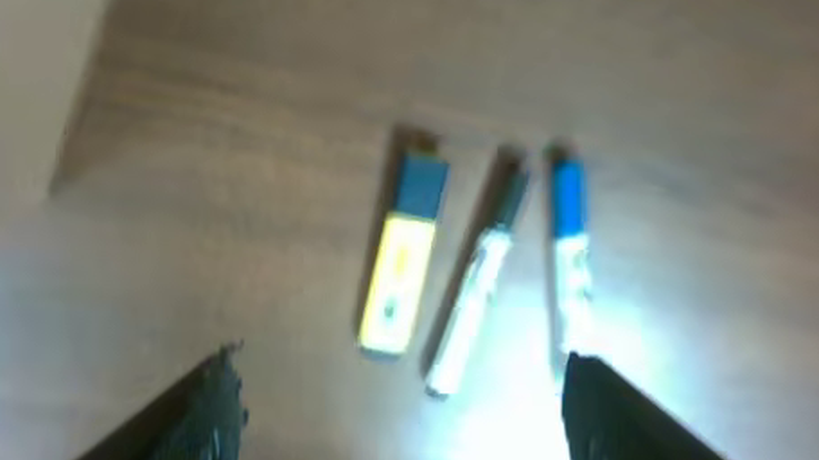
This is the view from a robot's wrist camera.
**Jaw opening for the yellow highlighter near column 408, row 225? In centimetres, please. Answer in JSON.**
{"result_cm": 2.6}

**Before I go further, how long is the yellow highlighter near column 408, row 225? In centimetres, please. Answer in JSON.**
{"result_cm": 11.1}

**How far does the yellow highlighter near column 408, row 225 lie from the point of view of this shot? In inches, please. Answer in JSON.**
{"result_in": 11.7}

